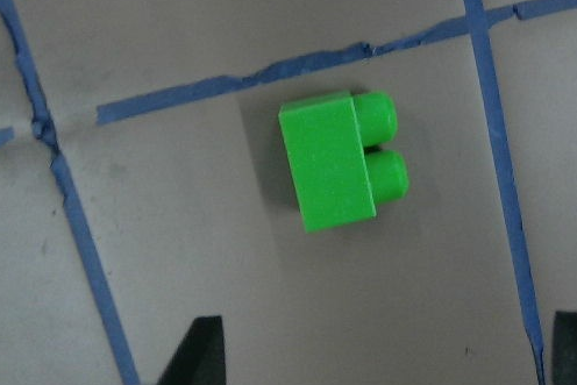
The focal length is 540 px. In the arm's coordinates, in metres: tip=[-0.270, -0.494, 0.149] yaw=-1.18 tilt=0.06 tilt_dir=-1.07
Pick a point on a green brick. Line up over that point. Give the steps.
Green brick: at (341, 180)
Where the gripper would land: (356, 221)
Offset right in the picture ≈ -0.007 m
Offset up in the picture ≈ 0.021 m
Picture right, in the arm's axes = (cos(yaw), sin(yaw)) = (cos(-1.18), sin(-1.18)) = (0.381, -0.925)
Picture up, in the arm's axes = (-sin(yaw), cos(yaw)) = (0.925, 0.381)
Move = offset right · picture right + offset up · picture up = -0.007 · (0.381, -0.925) + 0.021 · (0.925, 0.381) = (0.017, 0.014) m
Target = tip + move = (-0.270, -0.494) + (0.017, 0.014) = (-0.253, -0.480) m
Distance to move = √(0.017² + 0.014²) = 0.022 m
Lined up before moving (within 0.02 m)? 0.022 ≥ 0.02, so no
